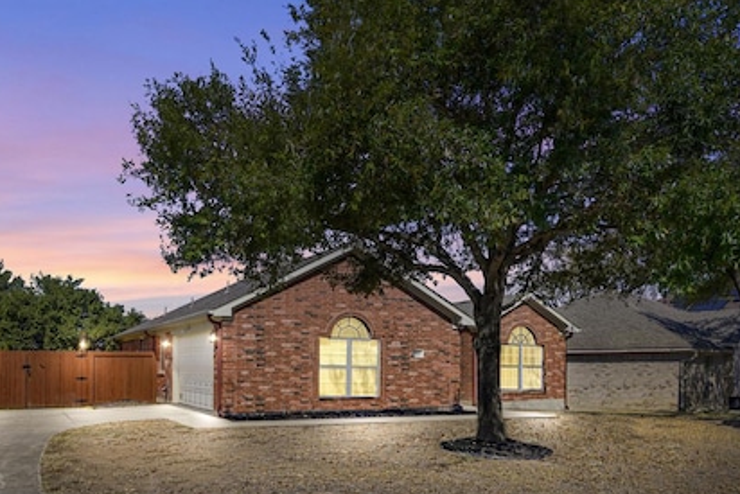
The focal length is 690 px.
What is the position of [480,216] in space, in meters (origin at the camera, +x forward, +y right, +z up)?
(10.63, 1.65, 0.45)

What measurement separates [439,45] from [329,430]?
9.91 metres

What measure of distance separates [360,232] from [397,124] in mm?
3567

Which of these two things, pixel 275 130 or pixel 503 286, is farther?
pixel 503 286

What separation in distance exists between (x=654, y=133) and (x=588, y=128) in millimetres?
1759

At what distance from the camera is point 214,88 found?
1363 cm

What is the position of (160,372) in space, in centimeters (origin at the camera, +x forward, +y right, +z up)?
(2624, -814, -489)

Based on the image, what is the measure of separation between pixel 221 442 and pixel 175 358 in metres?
11.4

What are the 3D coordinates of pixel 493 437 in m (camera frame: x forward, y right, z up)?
(13.81, 2.44, -3.80)

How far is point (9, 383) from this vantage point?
929 inches

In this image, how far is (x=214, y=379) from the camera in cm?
2006

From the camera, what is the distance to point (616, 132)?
39.3 ft

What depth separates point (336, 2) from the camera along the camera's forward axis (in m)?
12.4

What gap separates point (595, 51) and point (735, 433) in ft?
40.1

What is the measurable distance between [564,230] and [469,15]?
15.2 feet

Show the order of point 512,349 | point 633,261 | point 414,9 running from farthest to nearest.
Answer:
point 512,349
point 633,261
point 414,9

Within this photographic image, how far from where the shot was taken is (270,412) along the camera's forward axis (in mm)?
20136

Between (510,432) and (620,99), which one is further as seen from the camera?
(510,432)

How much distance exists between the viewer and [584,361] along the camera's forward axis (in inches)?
1251

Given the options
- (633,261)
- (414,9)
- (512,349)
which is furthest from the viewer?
(512,349)

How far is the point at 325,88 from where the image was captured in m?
11.0

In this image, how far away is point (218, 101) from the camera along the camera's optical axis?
13.6 metres

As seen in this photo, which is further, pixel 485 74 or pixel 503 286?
pixel 503 286
